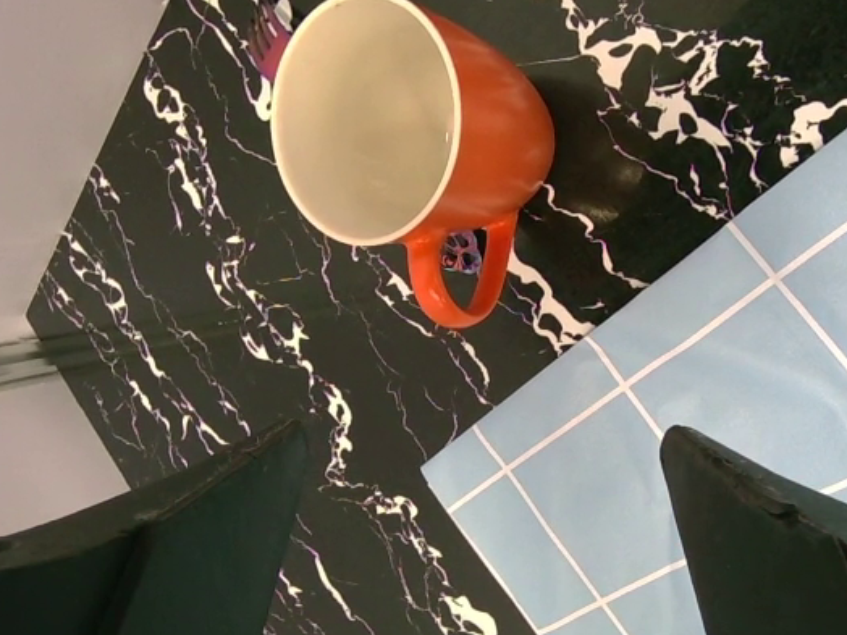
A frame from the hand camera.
Camera distance of the orange mug (mm)? Answer: Approx. 287 mm
Does a 50 mm opening suffice to grasp the orange mug across its width? Answer: No
